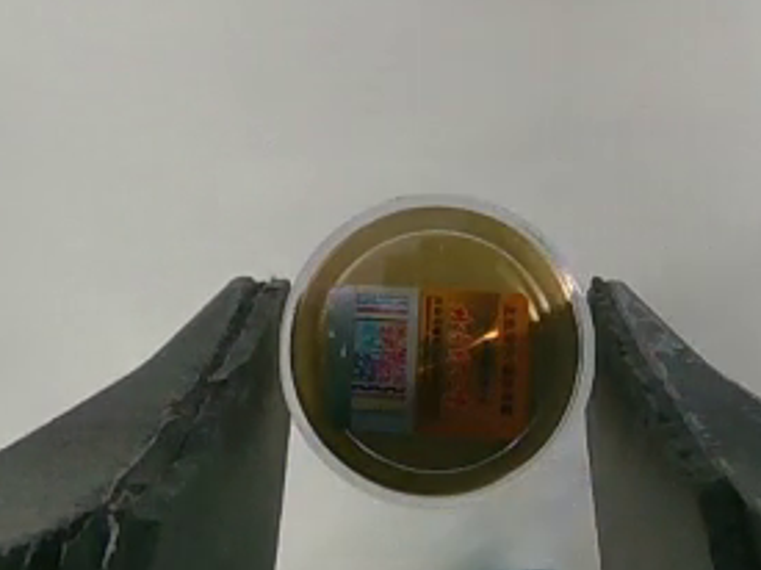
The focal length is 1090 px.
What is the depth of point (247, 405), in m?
0.110
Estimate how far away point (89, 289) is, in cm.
29.8
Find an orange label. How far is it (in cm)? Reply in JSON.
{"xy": [474, 394], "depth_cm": 13.5}
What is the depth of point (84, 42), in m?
0.319
